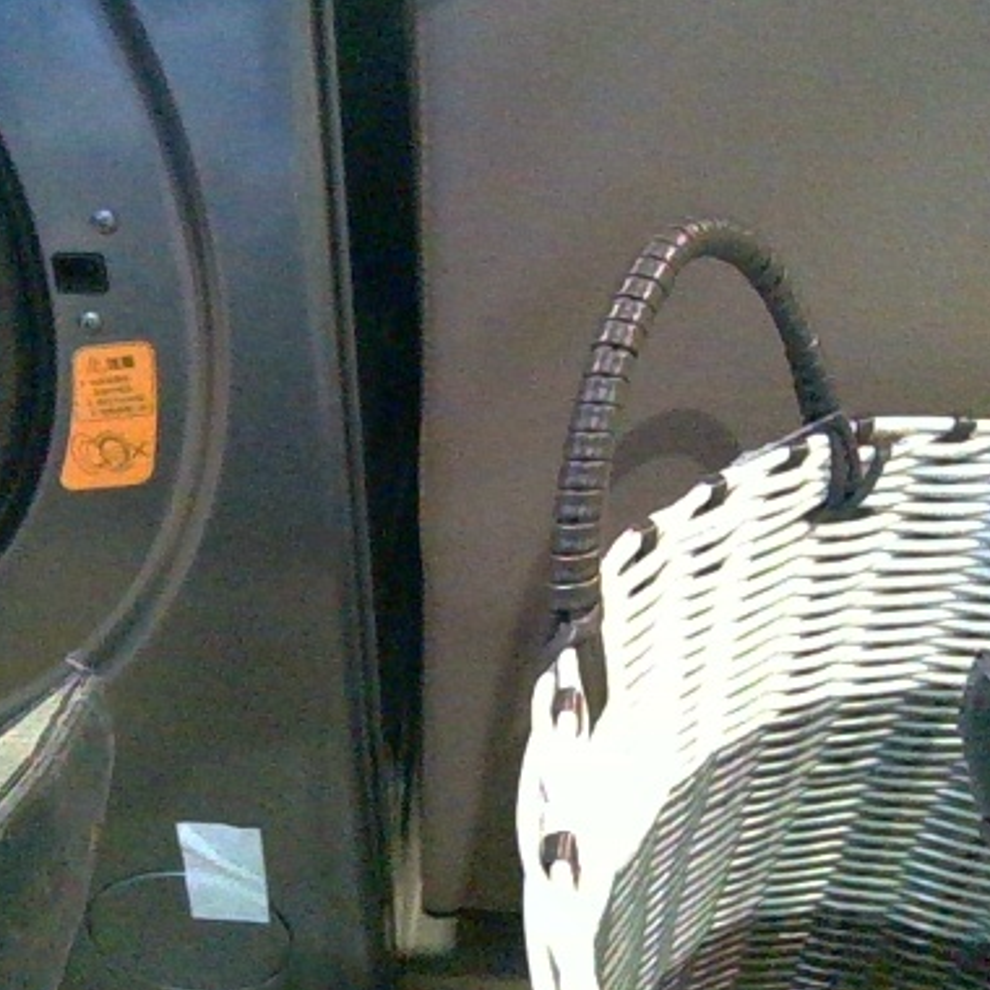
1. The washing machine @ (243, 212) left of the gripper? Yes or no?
Yes
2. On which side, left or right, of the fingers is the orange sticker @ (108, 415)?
Left
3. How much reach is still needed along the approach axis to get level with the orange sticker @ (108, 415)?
26.0 centimeters
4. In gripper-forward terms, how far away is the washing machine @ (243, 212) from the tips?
25.5 centimeters
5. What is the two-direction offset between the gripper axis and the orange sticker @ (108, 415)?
Left: 12.5 centimeters; down: 10.8 centimeters
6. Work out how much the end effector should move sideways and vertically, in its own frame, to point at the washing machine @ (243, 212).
Left: 6.8 centimeters; down: 3.0 centimeters
